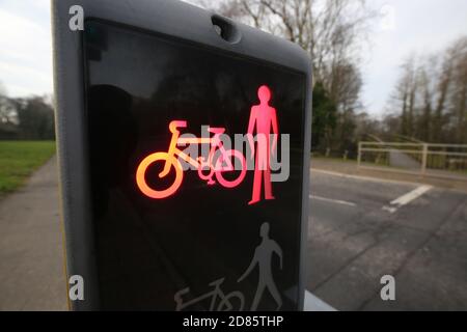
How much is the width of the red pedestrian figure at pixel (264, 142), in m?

0.023 meters

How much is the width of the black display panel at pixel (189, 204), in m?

0.198 meters

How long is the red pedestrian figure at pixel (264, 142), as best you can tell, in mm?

98 millimeters

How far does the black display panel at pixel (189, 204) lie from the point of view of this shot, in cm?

22.5 centimeters

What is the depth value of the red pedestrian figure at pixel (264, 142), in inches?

10.3 inches

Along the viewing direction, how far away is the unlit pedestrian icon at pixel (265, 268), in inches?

10.8 inches

